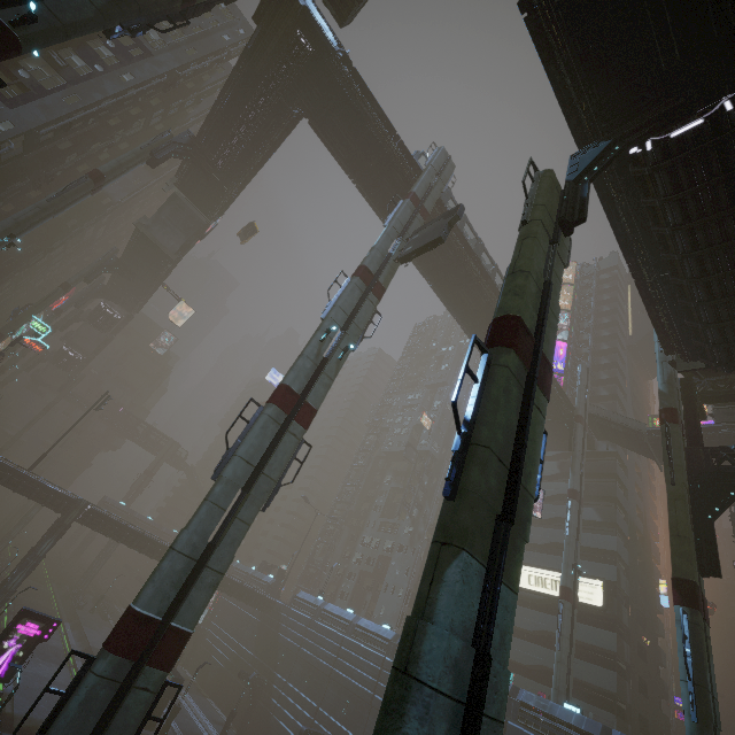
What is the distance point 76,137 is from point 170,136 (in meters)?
10.5

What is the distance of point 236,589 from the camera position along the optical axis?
45.4m

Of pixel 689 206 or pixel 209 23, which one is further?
pixel 209 23

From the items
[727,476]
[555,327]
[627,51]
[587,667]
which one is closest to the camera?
[555,327]

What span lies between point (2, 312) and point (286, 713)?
6952 centimetres

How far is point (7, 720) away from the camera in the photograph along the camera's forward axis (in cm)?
2380

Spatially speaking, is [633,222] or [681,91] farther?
[633,222]

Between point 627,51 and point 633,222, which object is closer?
point 627,51

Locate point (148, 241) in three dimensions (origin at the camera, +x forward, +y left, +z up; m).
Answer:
(44.69, 26.60, 15.29)

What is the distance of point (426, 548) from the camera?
5838 cm

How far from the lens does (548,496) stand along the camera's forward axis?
46.6 meters

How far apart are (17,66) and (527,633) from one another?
68565 mm

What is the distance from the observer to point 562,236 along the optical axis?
40.7 ft

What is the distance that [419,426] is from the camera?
239ft

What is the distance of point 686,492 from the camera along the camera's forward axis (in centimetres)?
1789

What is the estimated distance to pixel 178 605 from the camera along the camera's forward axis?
11773 mm

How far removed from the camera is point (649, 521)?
48.8 metres

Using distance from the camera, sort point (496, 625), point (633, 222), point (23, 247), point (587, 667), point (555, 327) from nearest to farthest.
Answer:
point (496, 625), point (555, 327), point (633, 222), point (587, 667), point (23, 247)

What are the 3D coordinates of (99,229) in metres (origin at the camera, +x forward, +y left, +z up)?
(62.91, 45.90, 23.69)

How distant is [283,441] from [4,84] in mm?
14957

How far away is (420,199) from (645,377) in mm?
57275

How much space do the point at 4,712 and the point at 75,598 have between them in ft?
129

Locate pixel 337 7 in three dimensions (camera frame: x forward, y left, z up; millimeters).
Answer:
(22750, 1884, 22288)
